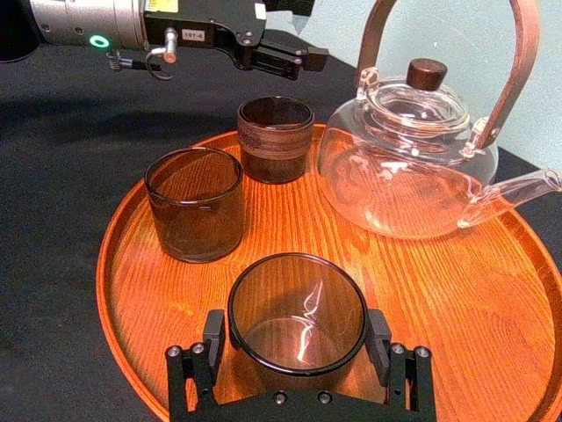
Operator: Find the distance between the spot at pixel <434, 185> and the camera. Answer in inches.
Robot: 9.7
Operator: Please tell me the depth of the spot at pixel <181, 133> as seen from the camera. Answer in inches.
Robot: 15.9
Operator: Less than 3.3 inches between the lens and the spot at pixel <515, 69>?
Robot: Nope
Operator: For the log: distance between the spot at pixel <181, 133> and the spot at pixel <222, 21> (inches)?
Robot: 6.0
Operator: Calculate the distance from the spot at pixel <434, 185> to the spot at pixel <317, 43>. Answer in inches.
Robot: 22.4
Operator: how far between the spot at pixel <92, 34> and the spot at pixel <167, 273>
Answer in inches.
Robot: 8.0
Operator: Distance of the spot at pixel <222, 21> from the lens (inches)?
Robot: 11.1
